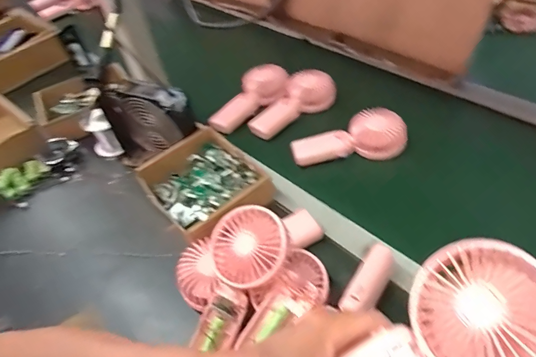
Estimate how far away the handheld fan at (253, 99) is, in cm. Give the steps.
Opposite edges: (209, 125), (284, 69)
True size ≈ 18.0 cm
Apparent size = √((284 - 209)² + (125 - 69)²) = 94 px
Focal length ≈ 390 px
Depth = focal length × true size / apparent size = 390 × 18.0 / 94 = 74.7 cm
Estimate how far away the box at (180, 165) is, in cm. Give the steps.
Opposite edges: (165, 216), (250, 157)
True size ≈ 15.5 cm
Apparent size = √((250 - 165)² + (216 - 157)²) = 103 px
Depth = focal length × true size / apparent size = 390 × 15.5 / 103 = 58.7 cm
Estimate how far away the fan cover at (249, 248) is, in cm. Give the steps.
Opposite edges: (249, 205), (249, 290)
True size ≈ 9.5 cm
Apparent size = 290 - 205 = 85 px
Depth = focal length × true size / apparent size = 390 × 9.5 / 85 = 43.6 cm
